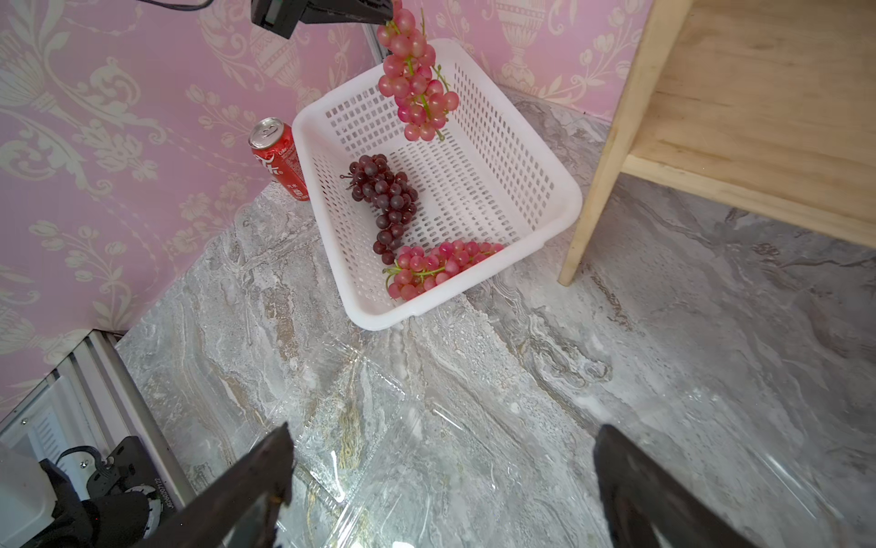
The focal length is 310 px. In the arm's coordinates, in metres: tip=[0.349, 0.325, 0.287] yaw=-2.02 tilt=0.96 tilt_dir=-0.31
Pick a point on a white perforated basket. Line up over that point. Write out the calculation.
White perforated basket: at (497, 189)
Where the gripper would land: (487, 443)
Error right in the image ≈ 0.037 m
Error up in the image ≈ 0.302 m
Image right, in the arm's axes = (cos(yaw), sin(yaw)) = (cos(-2.02), sin(-2.02)) = (-0.434, -0.901)
Image up, in the arm's axes = (-sin(yaw), cos(yaw)) = (0.901, -0.434)
Move = error right × image right + error up × image up = 0.037 × (-0.434, -0.901) + 0.302 × (0.901, -0.434) = (0.256, -0.164) m
Target = tip + move = (0.349, 0.325) + (0.256, -0.164) = (0.605, 0.161) m
Distance to move = √(0.256² + (-0.164)²) = 0.304 m
Already lined up (within 0.02 m)? 0.304 ≥ 0.02, so no
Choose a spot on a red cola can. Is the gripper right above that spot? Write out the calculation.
Red cola can: at (272, 143)
Where the gripper would land: (487, 443)
Error right in the image ≈ -0.261 m
Error up in the image ≈ 0.335 m
Image right, in the arm's axes = (cos(yaw), sin(yaw)) = (cos(-2.02), sin(-2.02)) = (-0.434, -0.901)
Image up, in the arm's axes = (-sin(yaw), cos(yaw)) = (0.901, -0.434)
Move = error right × image right + error up × image up = -0.261 × (-0.434, -0.901) + 0.335 × (0.901, -0.434) = (0.415, 0.090) m
Target = tip + move = (0.349, 0.325) + (0.415, 0.090) = (0.764, 0.415) m
Distance to move = √(0.415² + 0.090²) = 0.425 m
Lined up (within 0.02 m)? 0.425 ≥ 0.02, so no
